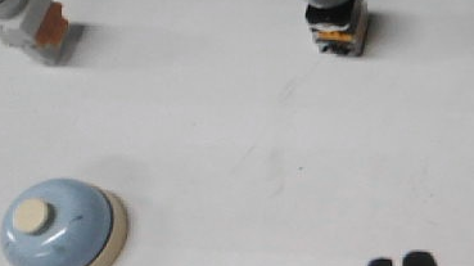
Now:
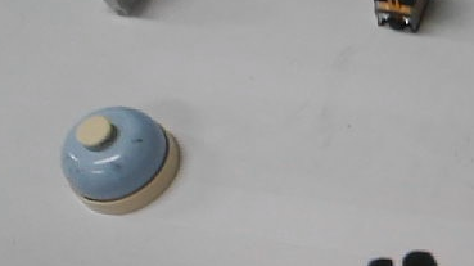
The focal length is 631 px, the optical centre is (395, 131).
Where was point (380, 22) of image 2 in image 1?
[322, 49]
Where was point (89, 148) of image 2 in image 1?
[28, 234]
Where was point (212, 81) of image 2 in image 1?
[153, 133]
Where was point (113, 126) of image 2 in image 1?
[50, 206]
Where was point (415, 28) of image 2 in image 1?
[359, 52]
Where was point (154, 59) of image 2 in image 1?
[89, 114]
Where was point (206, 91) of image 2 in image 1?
[147, 145]
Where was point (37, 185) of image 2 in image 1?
out of view
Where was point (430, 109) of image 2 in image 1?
[383, 143]
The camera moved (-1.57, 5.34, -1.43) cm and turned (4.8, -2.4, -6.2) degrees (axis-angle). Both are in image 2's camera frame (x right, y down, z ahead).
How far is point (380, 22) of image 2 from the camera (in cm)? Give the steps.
Match in image 1: (322, 49)
Lens distortion: small
With the camera's turn undone = (322, 49) rotated by (-4.8, 2.4, 6.2) degrees = (355, 97)
Parallax in y = 97 - 22 = 75 px
Pixels from centre = 97 - 131 = -34 px
Depth = (focal length × move down - pixels from centre × move ahead) / parallax = (631 × 5.34 - (-34) × (-1.43)) / 75 = (3369.54 - 48.62) / 75 = 3320.92 / 75 = 44.3 cm
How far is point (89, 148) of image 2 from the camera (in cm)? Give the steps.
Match in image 1: (28, 234)
Lens distortion: small
With the camera's turn undone = (28, 234) rotated by (-4.8, 2.4, 6.2) degrees = (46, 247)
Parallax in y = 247 - 148 = 99 px
Pixels from centre = 247 - 131 = 116 px
Depth = (focal length × move down - pixels from centre × move ahead) / parallax = (631 × 5.34 - 116 × (-1.43)) / 99 = (3369.54 - (-165.88)) / 99 = 3535.42 / 99 = 35.7 cm
